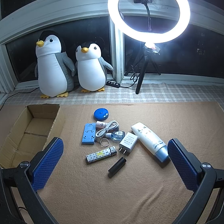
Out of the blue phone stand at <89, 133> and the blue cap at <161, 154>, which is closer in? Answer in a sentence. Of the two, the blue phone stand at <89, 133> and the blue cap at <161, 154>, the one nearest the camera is the blue cap.
